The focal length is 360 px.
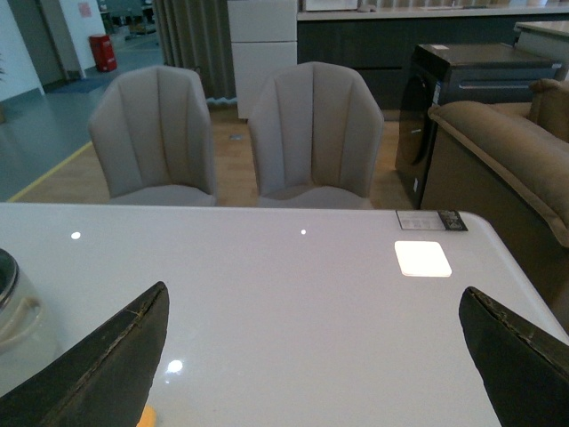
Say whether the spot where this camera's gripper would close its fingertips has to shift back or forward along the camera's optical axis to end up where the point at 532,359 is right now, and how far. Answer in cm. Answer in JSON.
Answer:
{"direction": "back", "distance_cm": 2.6}

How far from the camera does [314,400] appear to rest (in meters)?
0.439

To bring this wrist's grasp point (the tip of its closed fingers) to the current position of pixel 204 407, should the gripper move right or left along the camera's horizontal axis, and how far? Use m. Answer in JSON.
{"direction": "left", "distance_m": 0.105}

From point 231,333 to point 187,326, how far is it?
0.233 feet

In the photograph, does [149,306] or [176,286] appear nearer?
[149,306]

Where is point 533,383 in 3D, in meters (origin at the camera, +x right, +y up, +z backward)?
(0.053, -0.035, -0.074)

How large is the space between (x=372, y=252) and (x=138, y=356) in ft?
2.118

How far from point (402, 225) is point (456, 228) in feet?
0.374

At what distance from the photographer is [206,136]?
1.284 m

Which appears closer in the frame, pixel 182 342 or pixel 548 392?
pixel 548 392

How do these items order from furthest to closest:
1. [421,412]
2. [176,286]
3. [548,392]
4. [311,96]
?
[311,96]
[176,286]
[421,412]
[548,392]

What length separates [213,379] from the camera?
18.21 inches

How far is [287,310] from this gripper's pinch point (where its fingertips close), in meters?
0.483

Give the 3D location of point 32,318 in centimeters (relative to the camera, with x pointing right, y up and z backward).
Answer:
(-28.7, -11.5, -39.9)

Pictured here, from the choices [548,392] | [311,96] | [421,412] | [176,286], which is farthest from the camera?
[311,96]

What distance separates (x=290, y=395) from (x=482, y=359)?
40.5 centimetres

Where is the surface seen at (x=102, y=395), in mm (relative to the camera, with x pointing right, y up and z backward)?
(-36, -35, -70)

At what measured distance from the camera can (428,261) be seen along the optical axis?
0.666m

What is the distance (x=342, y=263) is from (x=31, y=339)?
18.92 inches

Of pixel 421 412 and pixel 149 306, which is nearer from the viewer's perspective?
pixel 149 306

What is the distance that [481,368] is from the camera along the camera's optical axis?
9.2 cm

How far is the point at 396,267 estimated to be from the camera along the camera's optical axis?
654 millimetres

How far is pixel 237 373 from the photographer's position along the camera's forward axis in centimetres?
47.1

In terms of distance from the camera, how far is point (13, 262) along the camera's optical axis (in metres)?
0.429

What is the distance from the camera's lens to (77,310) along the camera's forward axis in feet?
1.848

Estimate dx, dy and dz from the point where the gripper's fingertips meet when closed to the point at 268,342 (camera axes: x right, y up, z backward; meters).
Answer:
(-0.031, -0.159, -0.413)

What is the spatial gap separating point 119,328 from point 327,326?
0.492 m
